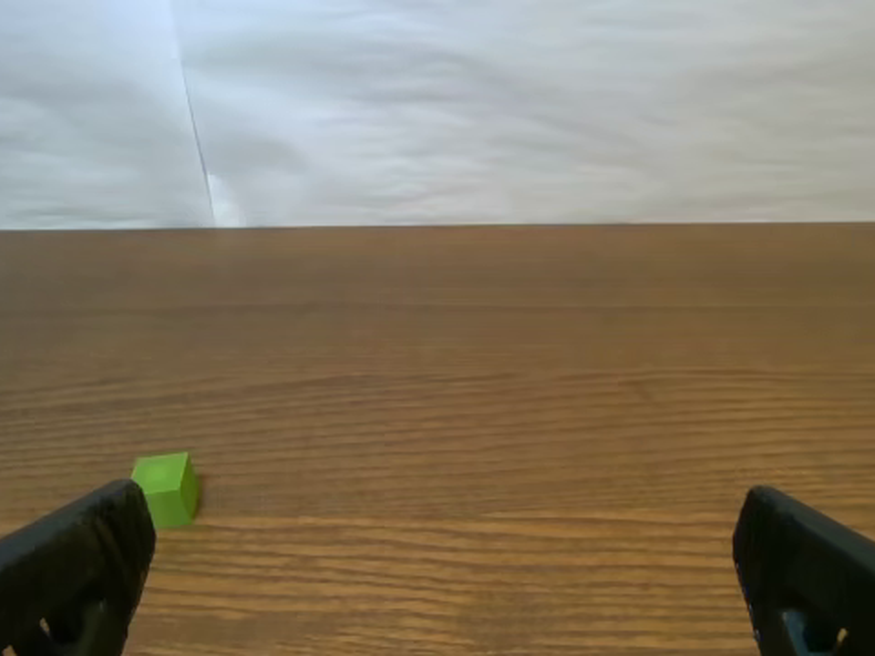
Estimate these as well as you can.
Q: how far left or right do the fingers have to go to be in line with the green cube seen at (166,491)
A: left 14.5 cm
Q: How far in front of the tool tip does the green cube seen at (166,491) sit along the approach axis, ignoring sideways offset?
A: around 12.4 cm
